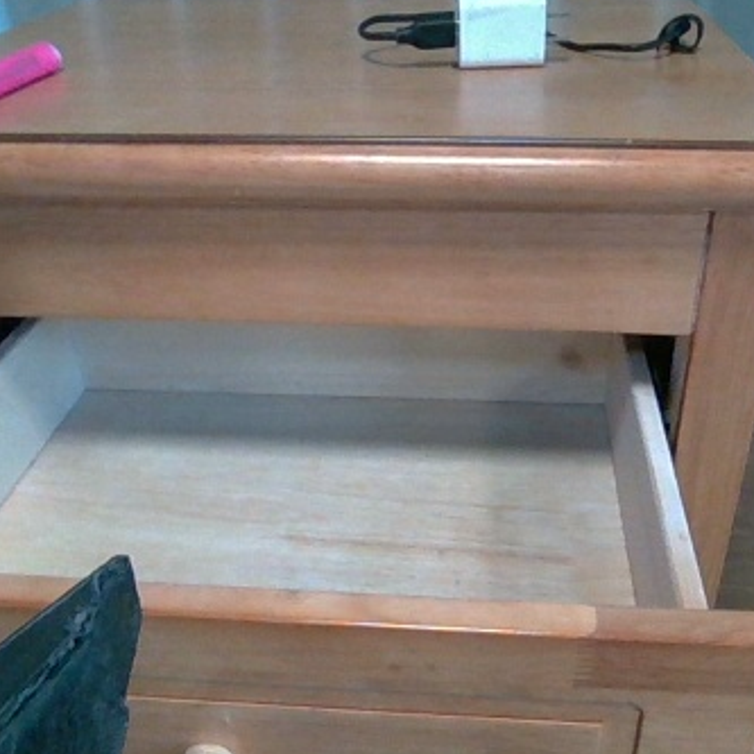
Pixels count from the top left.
<question>If I want the fingers aimed exactly at the drawer at 236,617, how do I shift them without going forward? A rough figure will do.</question>
<answer>65 mm to the left; 134 mm down</answer>
<question>Which way should the end effector shift to line up with the small white adapter at 499,28, left or right?</question>
<answer>right</answer>
